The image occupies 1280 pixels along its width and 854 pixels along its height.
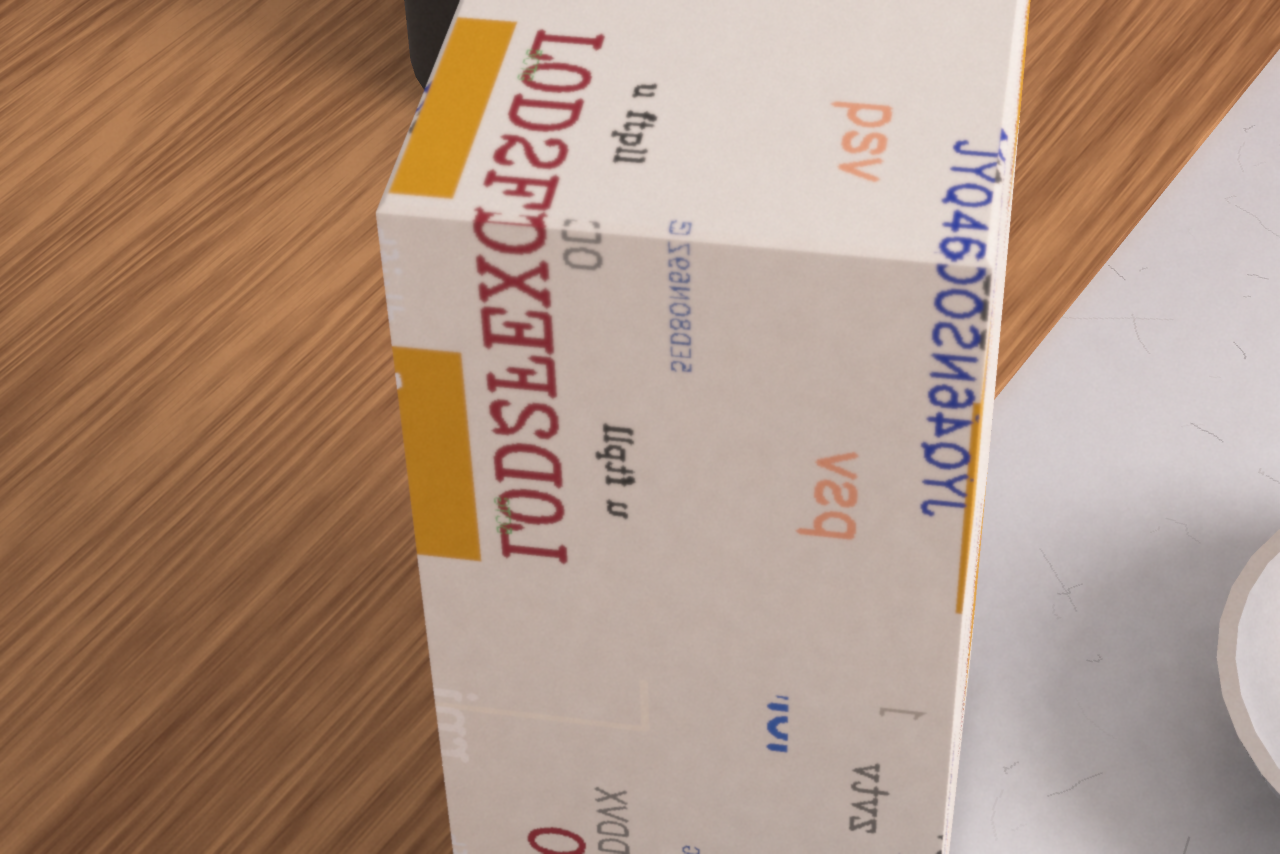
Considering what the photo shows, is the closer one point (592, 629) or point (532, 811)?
point (592, 629)

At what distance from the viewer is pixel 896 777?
0.322 meters

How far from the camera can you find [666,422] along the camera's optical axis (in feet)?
0.942

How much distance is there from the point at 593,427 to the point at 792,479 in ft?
0.075

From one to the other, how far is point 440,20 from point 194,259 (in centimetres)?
7.4

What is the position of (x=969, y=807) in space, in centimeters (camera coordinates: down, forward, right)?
(6.3, 42.9, 5.4)

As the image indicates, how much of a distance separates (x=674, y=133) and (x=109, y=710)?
207mm

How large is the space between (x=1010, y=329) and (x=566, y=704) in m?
0.214

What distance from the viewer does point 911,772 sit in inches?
12.62

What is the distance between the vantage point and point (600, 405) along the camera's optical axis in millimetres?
287

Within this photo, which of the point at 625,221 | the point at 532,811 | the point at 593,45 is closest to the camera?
the point at 625,221

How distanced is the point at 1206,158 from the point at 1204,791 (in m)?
0.173

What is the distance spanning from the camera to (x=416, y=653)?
454mm

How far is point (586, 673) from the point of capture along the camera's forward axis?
0.318m

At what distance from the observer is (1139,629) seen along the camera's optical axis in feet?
1.499

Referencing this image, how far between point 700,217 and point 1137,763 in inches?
7.78

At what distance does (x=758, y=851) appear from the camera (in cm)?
33.6

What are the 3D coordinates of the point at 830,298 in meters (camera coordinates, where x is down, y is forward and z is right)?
(-0.013, 0.271, 0.020)

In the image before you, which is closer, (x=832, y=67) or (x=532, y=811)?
(x=832, y=67)

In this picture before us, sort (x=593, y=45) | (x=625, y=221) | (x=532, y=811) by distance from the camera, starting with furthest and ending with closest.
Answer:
(x=532, y=811) → (x=593, y=45) → (x=625, y=221)

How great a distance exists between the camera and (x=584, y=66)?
291 millimetres

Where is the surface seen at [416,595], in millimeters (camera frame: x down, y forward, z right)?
(30, 465, -40)

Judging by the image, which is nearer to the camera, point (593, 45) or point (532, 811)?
point (593, 45)
